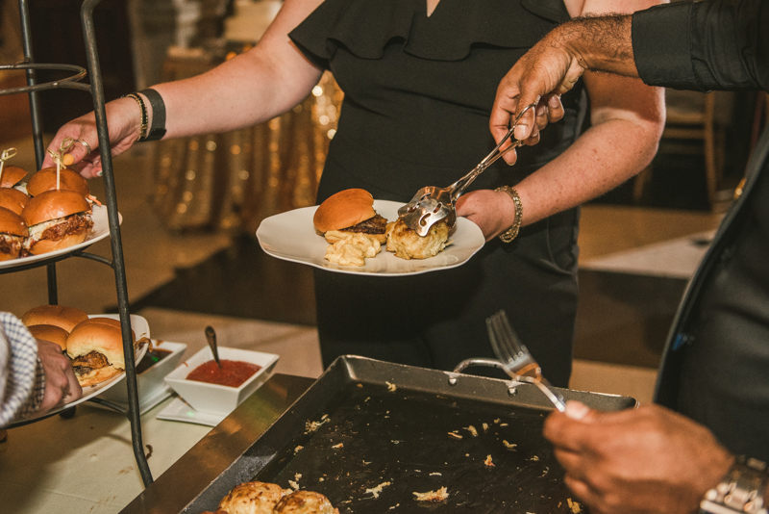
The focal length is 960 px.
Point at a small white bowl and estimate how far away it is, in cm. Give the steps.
Position in the image: (217, 392)
Opposite edges: (174, 390), (276, 363)
Apparent span = sqrt((276 - 174)^2 + (390 - 363)^2) = 106 px
Real span: about 11.5 cm
Depth = focal length * real span / apparent span = 960 * 11.5 / 106 = 104.2 cm
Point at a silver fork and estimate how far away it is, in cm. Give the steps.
Position in the image: (518, 357)
Opposite edges: (487, 319), (560, 411)
Apparent span = sqrt((560 - 487)^2 + (411 - 319)^2) = 117 px
Real span: about 11.3 cm
Depth = focal length * real span / apparent span = 960 * 11.3 / 117 = 92.7 cm
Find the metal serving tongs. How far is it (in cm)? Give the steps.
Position in the image: (448, 196)
Opposite edges: (409, 227), (535, 106)
Apparent span = sqrt((535 - 409)^2 + (227 - 106)^2) = 175 px
Real span: about 18.6 cm
Depth = focal length * real span / apparent span = 960 * 18.6 / 175 = 102.0 cm
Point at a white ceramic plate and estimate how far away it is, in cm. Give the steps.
Position in the image: (385, 264)
Opposite edges: (257, 237), (480, 248)
Apparent span = sqrt((480 - 257)^2 + (248 - 237)^2) = 223 px
Real span: about 23.4 cm
Depth = focal length * real span / apparent span = 960 * 23.4 / 223 = 100.7 cm
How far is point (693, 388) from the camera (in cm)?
82.2
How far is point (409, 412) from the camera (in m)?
0.987
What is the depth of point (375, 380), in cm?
103.4
